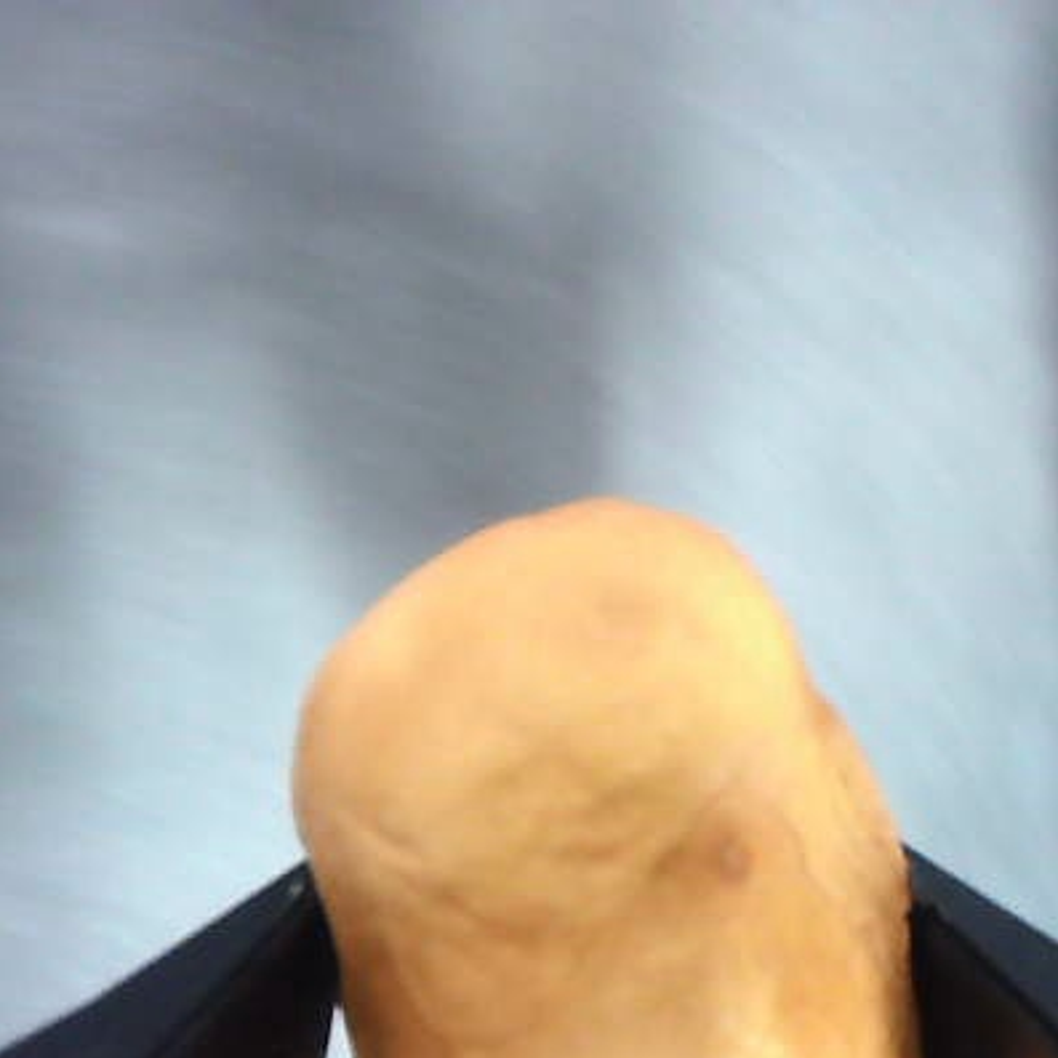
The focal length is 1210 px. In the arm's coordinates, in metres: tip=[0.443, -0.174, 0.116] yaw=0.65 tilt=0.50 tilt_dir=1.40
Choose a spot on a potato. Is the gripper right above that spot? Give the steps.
Potato: pixel (622, 907)
Where the gripper would land: (611, 885)
Gap right in the picture ≈ -0.013 m
Gap up in the picture ≈ 0.007 m
Picture right, in the arm's axes = (cos(yaw), sin(yaw)) = (cos(0.65), sin(0.65)) = (0.796, 0.605)
Picture up, in the arm's axes = (-sin(yaw), cos(yaw)) = (-0.605, 0.796)
Move = gap right · picture right + gap up · picture up = -0.013 · (0.796, 0.605) + 0.007 · (-0.605, 0.796) = (-0.015, -0.002) m
Goal = tip + move = (0.443, -0.174) + (-0.015, -0.002) = (0.428, -0.176) m
Distance to move = √((-0.015)² + (-0.002)²) = 0.015 m
Lined up (within 0.02 m)? 0.015 < 0.02, so yes
